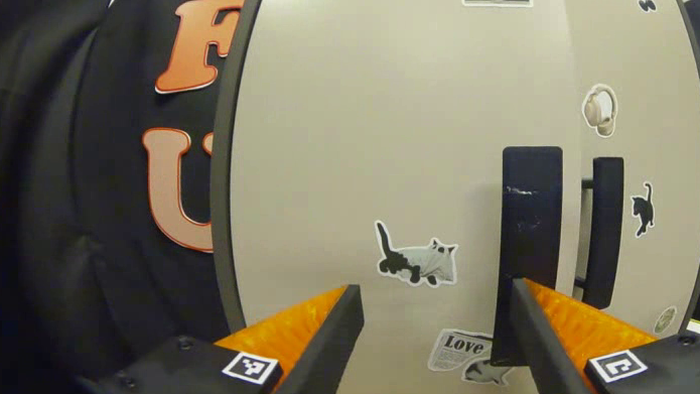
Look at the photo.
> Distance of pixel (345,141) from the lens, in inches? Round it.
9 inches
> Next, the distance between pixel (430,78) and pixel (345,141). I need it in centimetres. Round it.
8 centimetres
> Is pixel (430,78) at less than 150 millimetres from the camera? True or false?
false
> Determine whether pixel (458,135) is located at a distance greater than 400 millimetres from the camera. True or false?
false
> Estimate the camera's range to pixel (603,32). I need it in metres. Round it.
0.20 metres
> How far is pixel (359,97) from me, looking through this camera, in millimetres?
231 millimetres
